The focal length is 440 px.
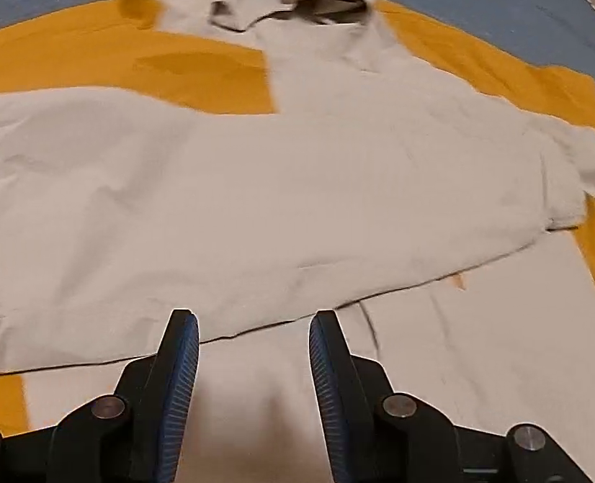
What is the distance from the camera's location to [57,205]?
248mm

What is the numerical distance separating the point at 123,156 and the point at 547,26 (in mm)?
725

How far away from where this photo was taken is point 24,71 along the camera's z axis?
0.932 ft

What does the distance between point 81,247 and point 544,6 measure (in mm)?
867

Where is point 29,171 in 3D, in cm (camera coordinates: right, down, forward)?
(-17.5, -4.3, 25.0)

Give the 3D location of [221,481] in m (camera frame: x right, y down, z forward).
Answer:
(-0.035, 0.123, 0.199)

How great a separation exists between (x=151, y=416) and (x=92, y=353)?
0.159 metres

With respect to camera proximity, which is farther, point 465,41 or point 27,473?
point 465,41

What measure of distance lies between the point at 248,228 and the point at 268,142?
0.239ft

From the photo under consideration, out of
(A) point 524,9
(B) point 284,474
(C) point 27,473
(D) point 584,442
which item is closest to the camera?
(C) point 27,473

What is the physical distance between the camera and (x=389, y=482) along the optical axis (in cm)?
7.1

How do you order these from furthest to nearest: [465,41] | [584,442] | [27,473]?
[465,41]
[584,442]
[27,473]

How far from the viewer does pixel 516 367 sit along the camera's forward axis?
10.89 inches

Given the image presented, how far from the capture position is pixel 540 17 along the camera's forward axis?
62.8 cm

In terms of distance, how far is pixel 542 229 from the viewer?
0.350 m

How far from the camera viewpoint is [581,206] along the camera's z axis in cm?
37.8

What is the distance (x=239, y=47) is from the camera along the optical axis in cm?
33.5

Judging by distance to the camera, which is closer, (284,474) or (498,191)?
(284,474)

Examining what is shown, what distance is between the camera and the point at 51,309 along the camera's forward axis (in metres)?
0.214

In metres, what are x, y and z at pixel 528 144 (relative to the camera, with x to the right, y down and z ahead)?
(0.233, -0.091, 0.393)

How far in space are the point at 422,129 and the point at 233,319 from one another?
0.233 metres

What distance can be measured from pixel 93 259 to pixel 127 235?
1.03 inches

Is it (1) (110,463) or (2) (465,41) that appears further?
(2) (465,41)
